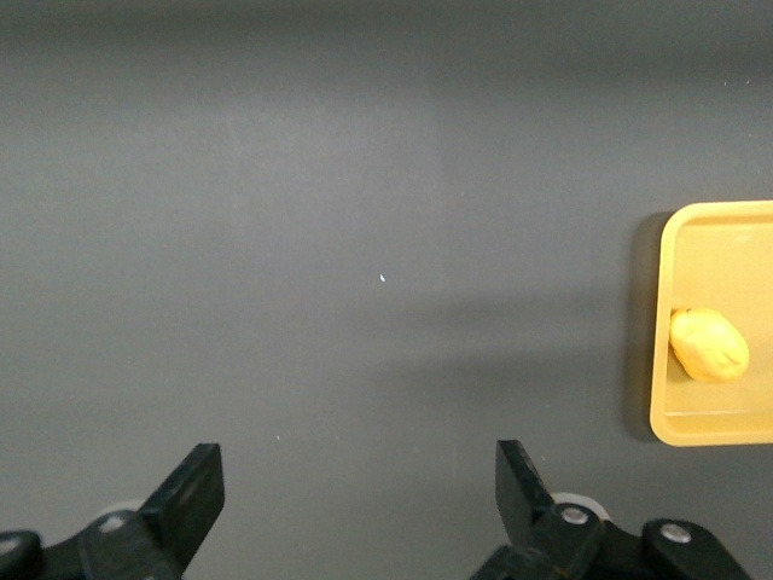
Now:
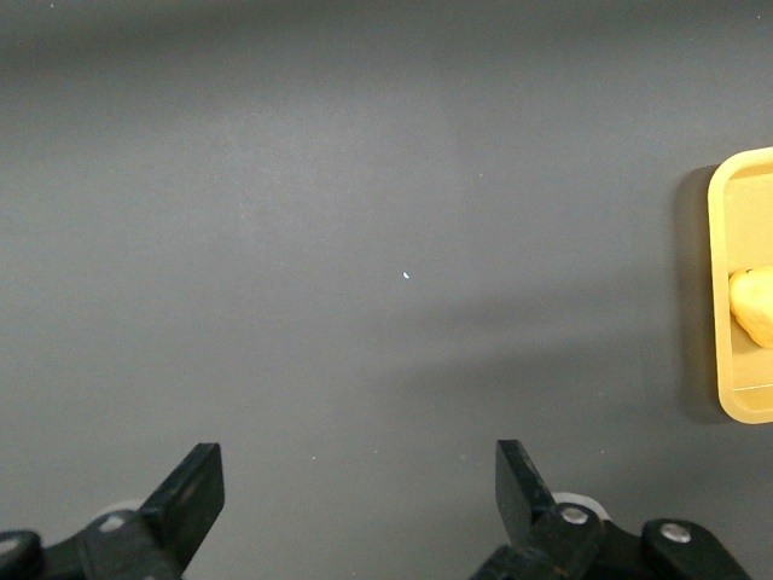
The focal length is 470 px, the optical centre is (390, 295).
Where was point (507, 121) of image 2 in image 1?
[492, 147]
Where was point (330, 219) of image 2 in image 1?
[318, 218]
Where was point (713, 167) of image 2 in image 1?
[670, 213]
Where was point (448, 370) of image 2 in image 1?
[412, 369]
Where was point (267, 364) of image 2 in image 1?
[244, 346]
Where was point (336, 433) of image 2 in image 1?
[302, 416]
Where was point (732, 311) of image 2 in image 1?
[670, 343]
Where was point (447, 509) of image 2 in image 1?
[397, 495]
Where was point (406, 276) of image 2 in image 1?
[382, 278]
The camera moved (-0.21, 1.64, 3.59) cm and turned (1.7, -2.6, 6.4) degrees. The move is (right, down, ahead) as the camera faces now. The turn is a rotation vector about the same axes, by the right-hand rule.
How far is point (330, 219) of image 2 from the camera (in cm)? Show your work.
Same point in image 1: (318, 218)
Lens distortion: small
Without the rotation = (318, 218) rotated by (-1.7, 2.6, -6.4) degrees = (333, 240)
Shift in y = 240 − 219 = 21 px
Pixels from centre = 240 − 295 = -55 px
Depth = (focal length × move down − pixels from centre × move ahead) / shift = (470 × 1.64 − (-55) × 3.59) / 21 = (770.8 − (-197.45)) / 21 = 968.25 / 21 = 46.1 cm
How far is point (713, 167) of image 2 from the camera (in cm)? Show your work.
Same point in image 1: (670, 213)
Lens distortion: small
Without the rotation = (670, 213) rotated by (-1.7, 2.6, -6.4) degrees = (687, 193)
Shift in x = 687 − 713 = -26 px
Pixels from centre = 687 − 390 = 297 px
Depth = (focal length × move right − pixels from centre × move ahead) / shift = (470 × (-0.21) − 297 × 3.59) / (-26) = (-98.7 − 1066.23) / (-26) = -1164.93 / (-26) = 44.8 cm
